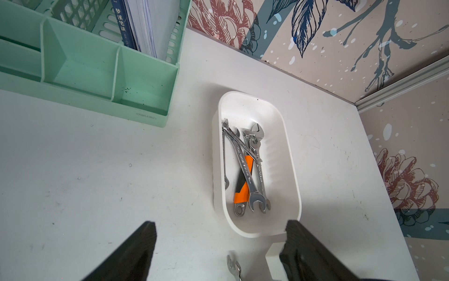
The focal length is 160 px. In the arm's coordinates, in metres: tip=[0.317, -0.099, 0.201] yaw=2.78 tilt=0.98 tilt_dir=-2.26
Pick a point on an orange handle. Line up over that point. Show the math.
Orange handle: pixel (242, 196)
Spot straight below the gripper: (168, 220)
Gap right in the picture ≈ 0.133 m
Gap up in the picture ≈ 0.039 m
Picture right, in the arm's axes = (cos(yaw), sin(yaw)) = (cos(2.78), sin(2.78)) = (-0.935, 0.354)
Picture up, in the arm's axes = (-sin(yaw), cos(yaw)) = (-0.354, -0.935)
Move = gap right × picture right + gap up × picture up = 0.133 × (-0.935, 0.354) + 0.039 × (-0.354, -0.935) = (-0.138, 0.011) m
Goal = tip + move = (0.317, -0.099) + (-0.138, 0.011) = (0.179, -0.088) m
Length of the move = √((-0.138)² + 0.011²) = 0.138 m
Lined up before the move (within 0.02 m)? 0.138 ≥ 0.02, so no
